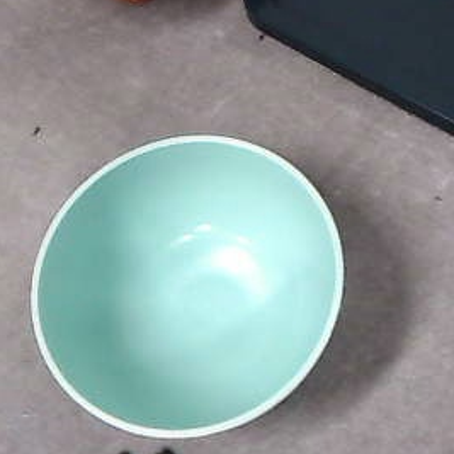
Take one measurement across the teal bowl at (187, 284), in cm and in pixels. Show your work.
Actual size ≈ 12.2 cm
Edges: (33, 287), (342, 287)
Size in pixels = 342 - 33 = 309 px
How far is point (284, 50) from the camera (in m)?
0.371
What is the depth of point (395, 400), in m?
0.306
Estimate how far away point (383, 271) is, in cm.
32.5
